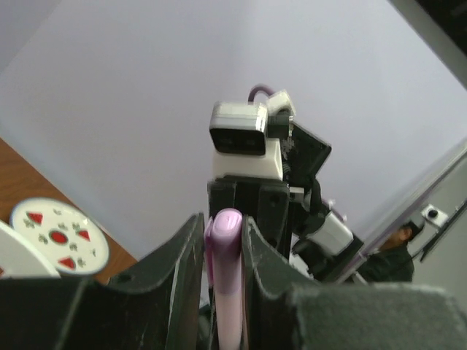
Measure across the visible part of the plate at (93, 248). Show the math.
Actual size ≈ 21.0 cm
Edges: (25, 199), (101, 270)
Size in the image = √((101 − 25)² + (270 − 199)²) = 104 px
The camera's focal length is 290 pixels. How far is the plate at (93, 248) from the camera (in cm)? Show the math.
Distance from the camera = focal length × actual size ÷ size in the image = 290 × 21.0 ÷ 104 = 58.6 cm
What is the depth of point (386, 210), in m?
0.773
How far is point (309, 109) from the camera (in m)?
0.743
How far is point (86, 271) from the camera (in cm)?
55.6
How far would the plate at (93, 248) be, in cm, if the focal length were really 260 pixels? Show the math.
Distance from the camera = focal length × actual size ÷ size in the image = 260 × 21.0 ÷ 104 = 52.5 cm
